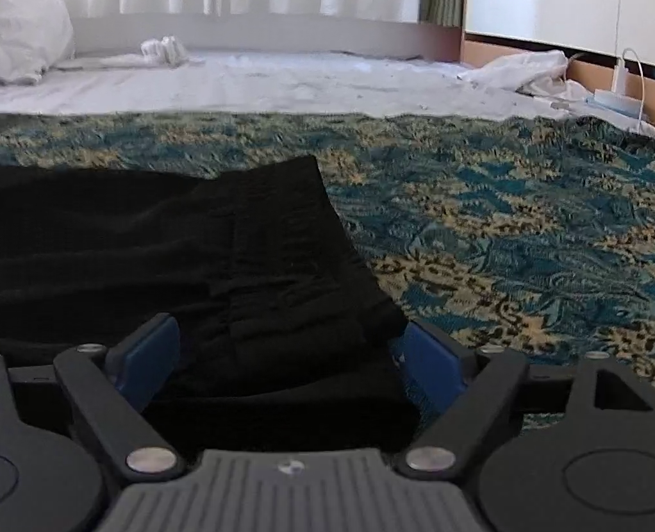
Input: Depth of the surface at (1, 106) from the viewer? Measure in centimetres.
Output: That's 64.5 cm.
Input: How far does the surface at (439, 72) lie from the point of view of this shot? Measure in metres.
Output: It's 1.182 m away.
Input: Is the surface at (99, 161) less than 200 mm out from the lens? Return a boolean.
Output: False
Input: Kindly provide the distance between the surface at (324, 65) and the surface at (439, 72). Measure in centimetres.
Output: About 32.5 cm apart.
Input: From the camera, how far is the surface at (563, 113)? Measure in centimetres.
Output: Maybe 75.7 cm.
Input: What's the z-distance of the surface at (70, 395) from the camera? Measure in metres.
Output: It's about 0.071 m away.
